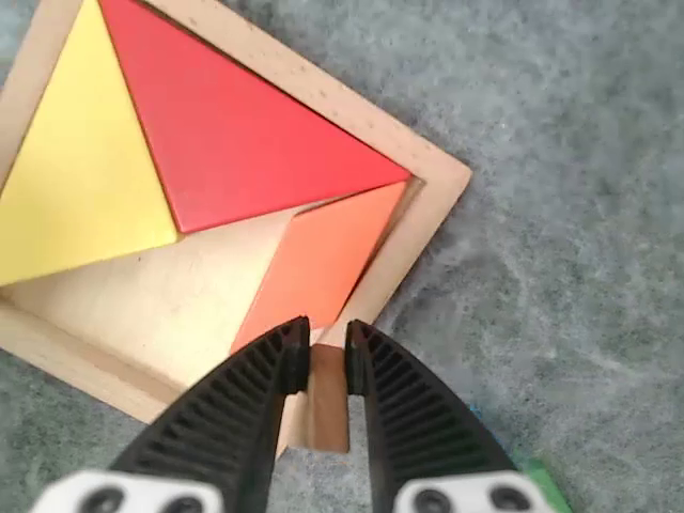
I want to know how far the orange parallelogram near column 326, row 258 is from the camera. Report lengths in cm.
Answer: Its depth is about 14.1 cm.
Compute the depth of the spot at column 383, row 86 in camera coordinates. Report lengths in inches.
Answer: Its depth is about 5.5 in.
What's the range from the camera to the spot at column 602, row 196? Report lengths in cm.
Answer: The camera is 14.6 cm from the spot at column 602, row 196.
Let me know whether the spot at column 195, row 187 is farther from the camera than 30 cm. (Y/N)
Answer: N
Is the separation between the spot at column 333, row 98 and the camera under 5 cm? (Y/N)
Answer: N
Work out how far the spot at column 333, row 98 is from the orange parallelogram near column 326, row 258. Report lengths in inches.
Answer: Roughly 1.8 in in a straight line.
